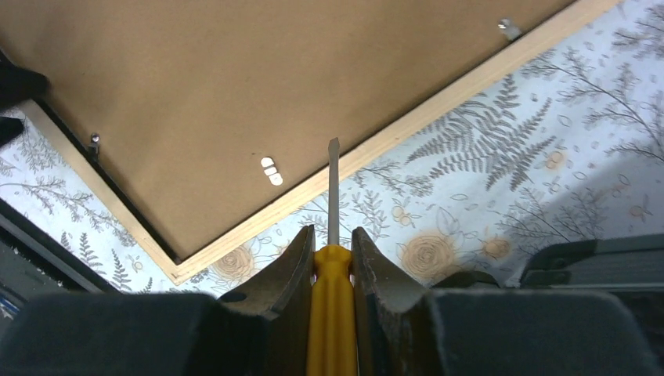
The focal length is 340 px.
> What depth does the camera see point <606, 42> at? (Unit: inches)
9.0 in
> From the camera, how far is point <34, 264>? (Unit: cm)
32.2 cm
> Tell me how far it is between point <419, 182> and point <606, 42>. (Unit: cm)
15.6 cm
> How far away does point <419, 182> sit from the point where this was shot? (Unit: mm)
267 mm
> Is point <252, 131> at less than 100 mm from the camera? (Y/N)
N
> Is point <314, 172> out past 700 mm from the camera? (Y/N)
N
